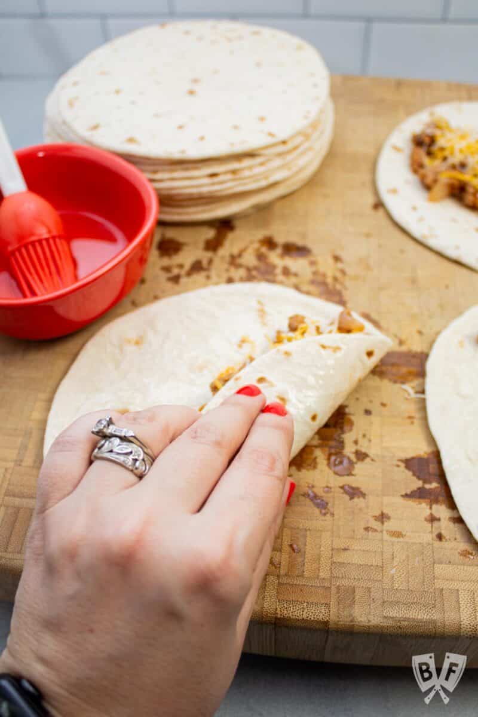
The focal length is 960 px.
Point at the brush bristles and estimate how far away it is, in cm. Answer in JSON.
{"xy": [43, 266], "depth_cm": 57.2}
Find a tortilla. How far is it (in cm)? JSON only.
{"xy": [216, 354], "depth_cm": 56.7}
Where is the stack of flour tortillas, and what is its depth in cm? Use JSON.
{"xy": [202, 112], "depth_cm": 65.5}
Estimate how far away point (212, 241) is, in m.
0.655
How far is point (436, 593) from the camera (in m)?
0.490
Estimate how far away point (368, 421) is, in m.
0.556
